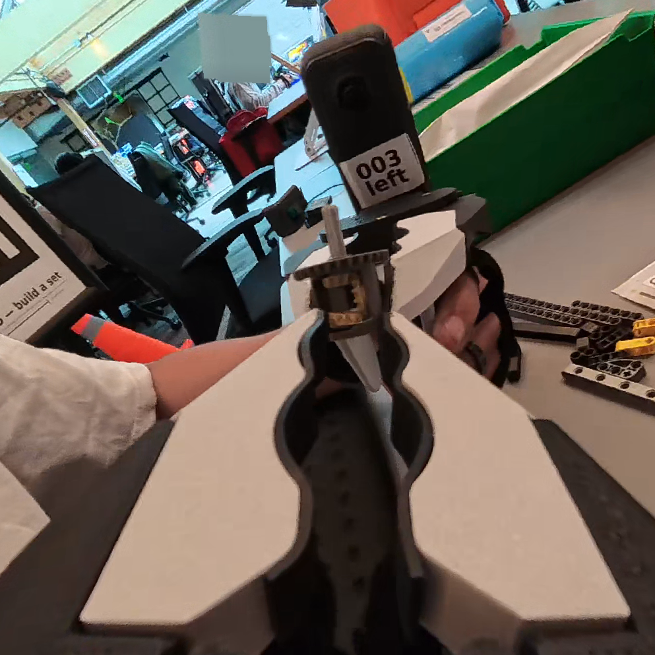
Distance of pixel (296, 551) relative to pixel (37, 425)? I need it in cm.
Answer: 38.1cm
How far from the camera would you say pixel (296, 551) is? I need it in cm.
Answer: 7.0cm
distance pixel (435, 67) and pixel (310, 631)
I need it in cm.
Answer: 119.5cm
